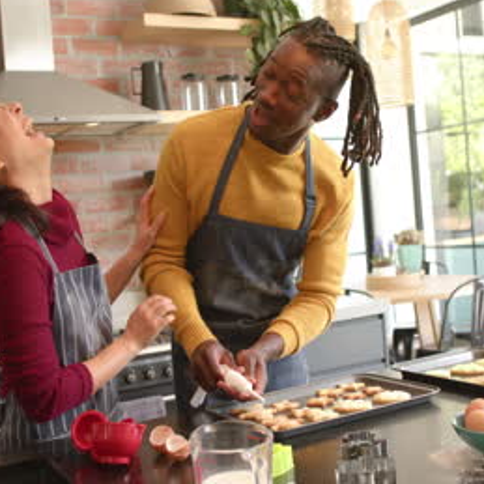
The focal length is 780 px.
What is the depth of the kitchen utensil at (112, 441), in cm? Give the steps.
Endpoints: (71, 430), (140, 446)
Physical size: about 9.9 cm
Size in the image = sqrt((140 - 71)^2 + (446 - 430)^2) = 71 px
Depth = focal length * physical size / size in the image = 780 * 9.9 / 71 = 108.8 cm
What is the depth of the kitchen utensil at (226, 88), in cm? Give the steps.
Endpoints: (227, 74), (227, 106)
Physical size: about 13.6 cm
Size in the image = 106 - 74 = 32 px
Depth = focal length * physical size / size in the image = 780 * 13.6 / 32 = 331.5 cm
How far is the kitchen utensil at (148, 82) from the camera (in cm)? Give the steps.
Endpoints: (148, 60), (154, 110)
Physical size: about 20.6 cm
Size in the image = sqrt((154 - 148)^2 + (110 - 60)^2) = 50 px
Depth = focal length * physical size / size in the image = 780 * 20.6 / 50 = 321.4 cm
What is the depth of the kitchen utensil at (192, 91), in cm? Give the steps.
Endpoints: (194, 73), (194, 111)
Physical size: about 16.0 cm
Size in the image = 111 - 73 = 38 px
Depth = focal length * physical size / size in the image = 780 * 16.0 / 38 = 328.4 cm
